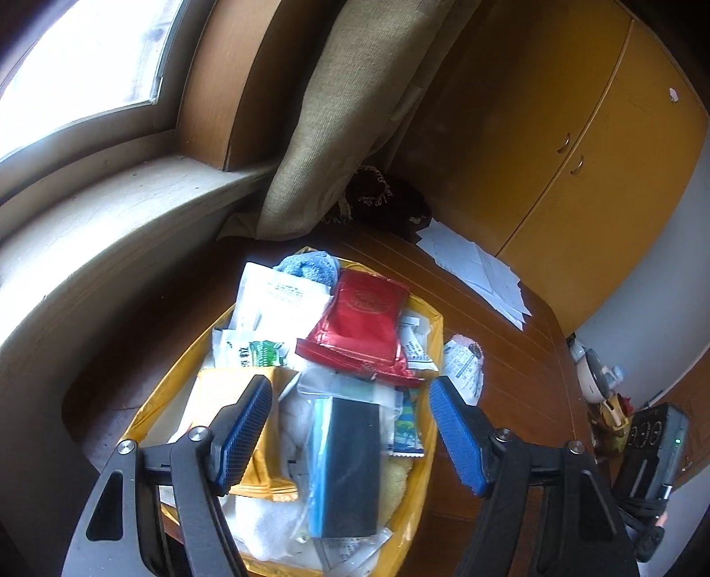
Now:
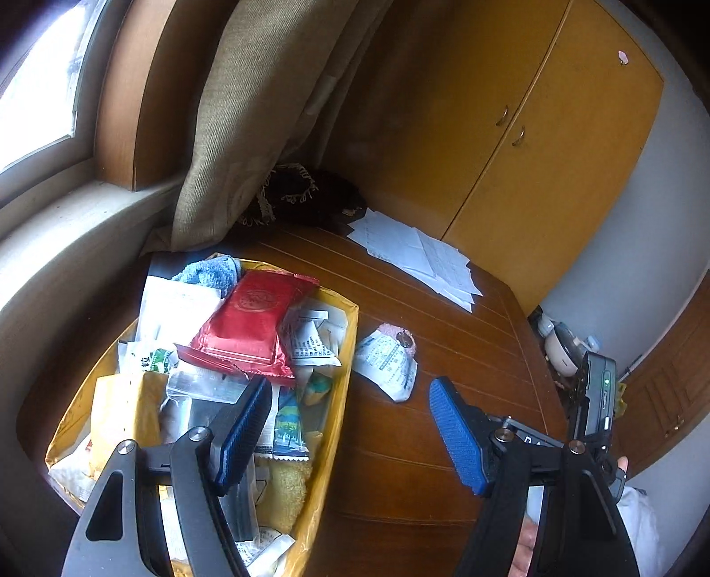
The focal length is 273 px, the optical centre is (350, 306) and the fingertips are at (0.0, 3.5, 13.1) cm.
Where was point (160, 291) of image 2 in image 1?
[262, 280]
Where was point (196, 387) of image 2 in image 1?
[312, 382]
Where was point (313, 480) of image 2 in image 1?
[412, 476]
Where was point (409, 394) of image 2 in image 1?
[477, 401]
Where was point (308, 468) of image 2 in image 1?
[410, 465]
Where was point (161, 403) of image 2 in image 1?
[278, 398]
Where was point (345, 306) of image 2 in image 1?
[431, 314]
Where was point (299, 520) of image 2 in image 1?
[397, 514]
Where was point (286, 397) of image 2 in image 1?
[402, 397]
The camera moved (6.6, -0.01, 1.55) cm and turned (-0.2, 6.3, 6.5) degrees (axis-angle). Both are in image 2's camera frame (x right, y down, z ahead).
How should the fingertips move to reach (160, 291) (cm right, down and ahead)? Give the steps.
Match in image 1: (262, 280)
Lens distortion: too large to triangulate
Depth by eye ~ 19.5 cm
Right of the camera ~ -16.5 cm
Down from the camera ~ -1.3 cm
Offset = (right, down, depth) - fingertips = (-16.5, -1.3, 19.5) - (0.0, 3.5, 13.1) = (-16.5, -4.8, 6.4) cm
Would closing now pinch that exact spot? no
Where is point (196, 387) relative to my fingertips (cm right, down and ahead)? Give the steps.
Match in image 1: (312, 382)
Lens distortion: too large to triangulate
Depth by eye ~ 13.7 cm
Right of the camera ~ -9.0 cm
Down from the camera ~ 4.8 cm
Offset = (right, down, depth) - fingertips = (-9.0, 4.8, 13.7) - (0.0, 3.5, 13.1) = (-9.0, 1.3, 0.6) cm
Would closing now pinch that exact spot? no
